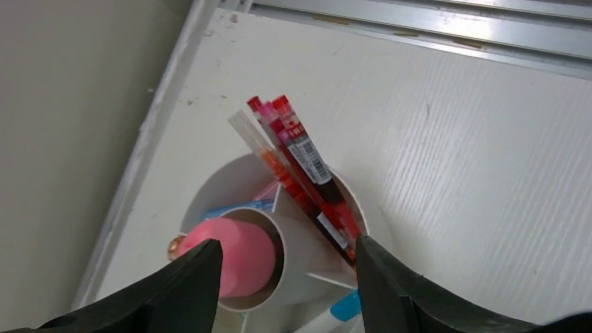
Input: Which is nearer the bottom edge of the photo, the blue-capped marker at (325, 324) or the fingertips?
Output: the blue-capped marker at (325, 324)
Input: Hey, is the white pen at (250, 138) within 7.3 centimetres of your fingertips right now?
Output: no
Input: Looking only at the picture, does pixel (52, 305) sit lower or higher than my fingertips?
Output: lower
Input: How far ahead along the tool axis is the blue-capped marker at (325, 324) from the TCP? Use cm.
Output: 1.0 centimetres
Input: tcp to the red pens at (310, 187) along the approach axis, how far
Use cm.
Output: 8.0 centimetres
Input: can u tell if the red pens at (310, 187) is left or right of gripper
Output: right
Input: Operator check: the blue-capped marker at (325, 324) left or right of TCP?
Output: right
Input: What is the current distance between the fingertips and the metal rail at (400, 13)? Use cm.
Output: 29.6 centimetres
